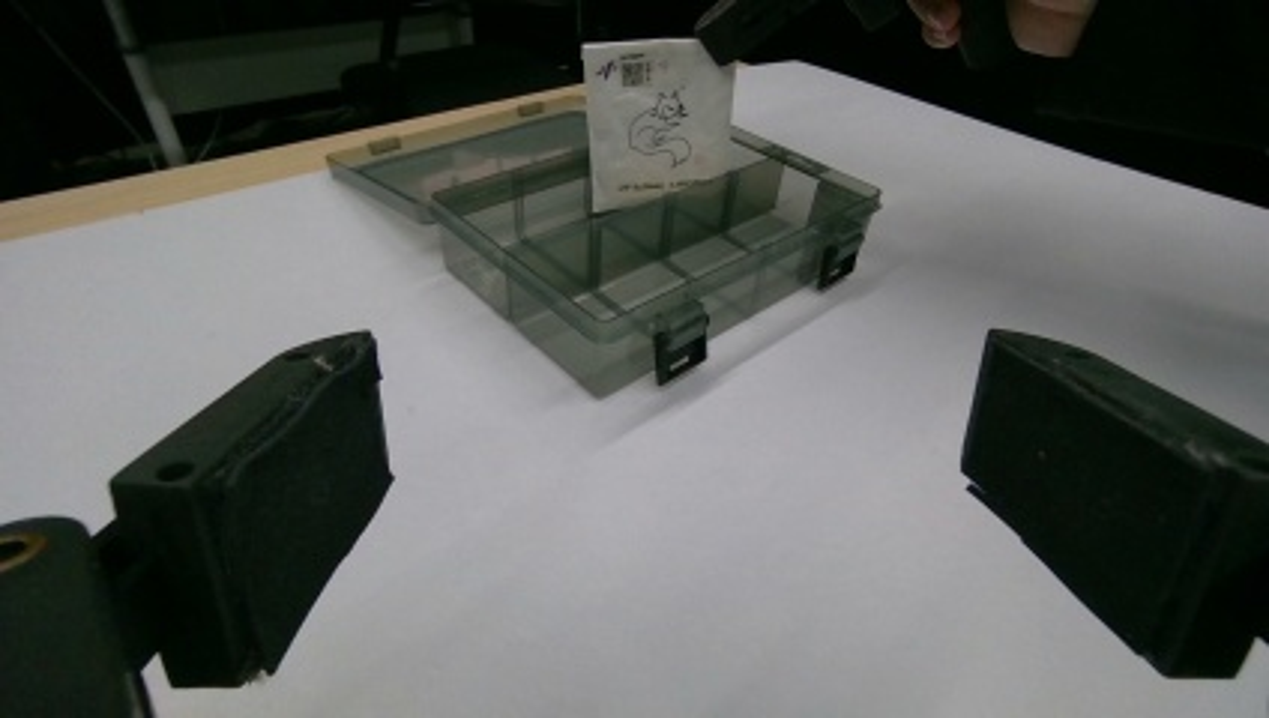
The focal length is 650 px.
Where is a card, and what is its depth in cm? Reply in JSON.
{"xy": [659, 124], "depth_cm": 33.7}
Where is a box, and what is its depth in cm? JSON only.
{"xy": [659, 252], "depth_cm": 34.7}
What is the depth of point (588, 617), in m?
0.20
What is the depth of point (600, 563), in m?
0.21
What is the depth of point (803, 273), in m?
0.33
